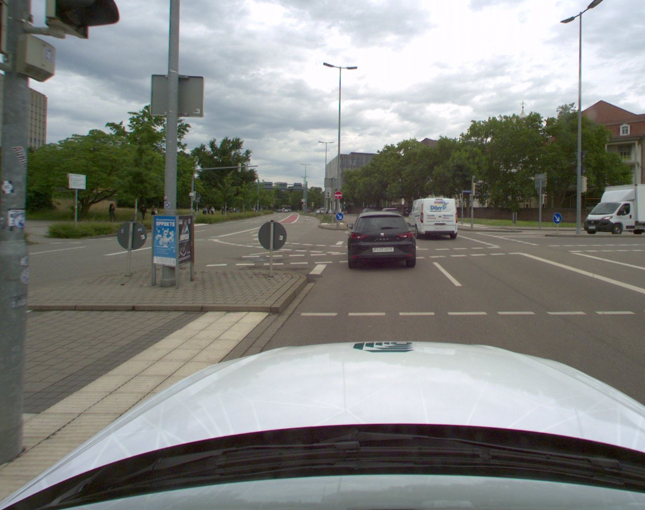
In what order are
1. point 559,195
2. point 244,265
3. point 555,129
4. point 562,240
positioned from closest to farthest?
1. point 244,265
2. point 562,240
3. point 555,129
4. point 559,195

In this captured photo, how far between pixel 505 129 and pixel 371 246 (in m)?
59.1

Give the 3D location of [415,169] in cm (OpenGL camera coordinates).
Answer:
(2001, 1788, -7327)

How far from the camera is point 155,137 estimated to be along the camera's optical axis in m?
47.5

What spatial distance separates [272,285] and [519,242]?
12.6m

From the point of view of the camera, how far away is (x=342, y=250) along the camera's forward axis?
13735 millimetres

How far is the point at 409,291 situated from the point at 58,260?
1181 cm

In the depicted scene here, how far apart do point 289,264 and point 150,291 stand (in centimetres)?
413

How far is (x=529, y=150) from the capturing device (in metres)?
52.3

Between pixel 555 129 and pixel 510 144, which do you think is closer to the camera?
pixel 555 129

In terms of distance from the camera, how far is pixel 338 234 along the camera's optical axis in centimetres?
2180

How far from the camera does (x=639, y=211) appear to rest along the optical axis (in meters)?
19.2

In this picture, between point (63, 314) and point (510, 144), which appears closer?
point (63, 314)

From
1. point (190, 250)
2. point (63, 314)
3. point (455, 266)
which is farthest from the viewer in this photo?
point (455, 266)

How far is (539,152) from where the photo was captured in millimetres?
52595

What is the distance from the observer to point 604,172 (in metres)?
47.4

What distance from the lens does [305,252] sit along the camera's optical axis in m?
13.4

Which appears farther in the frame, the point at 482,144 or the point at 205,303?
the point at 482,144

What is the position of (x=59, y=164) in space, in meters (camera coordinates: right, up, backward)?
(-21.17, 7.53, -32.47)

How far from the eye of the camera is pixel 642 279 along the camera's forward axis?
270 inches

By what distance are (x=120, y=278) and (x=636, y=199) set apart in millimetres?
26127

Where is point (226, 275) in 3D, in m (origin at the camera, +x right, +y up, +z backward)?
(-1.98, -0.38, -8.28)

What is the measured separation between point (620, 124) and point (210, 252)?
74.6 metres
